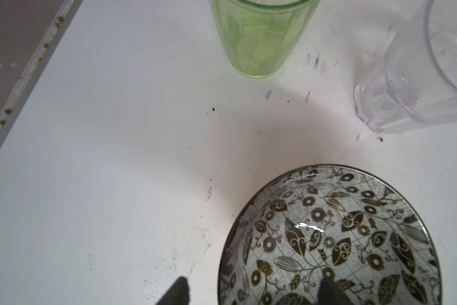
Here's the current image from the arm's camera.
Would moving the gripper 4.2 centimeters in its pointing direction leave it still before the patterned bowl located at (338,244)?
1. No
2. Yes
2
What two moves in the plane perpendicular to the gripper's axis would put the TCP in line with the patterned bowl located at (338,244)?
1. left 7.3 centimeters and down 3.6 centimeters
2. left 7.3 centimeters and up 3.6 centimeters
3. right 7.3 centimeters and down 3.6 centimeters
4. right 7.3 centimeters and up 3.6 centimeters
3
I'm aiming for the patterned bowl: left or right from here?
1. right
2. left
1
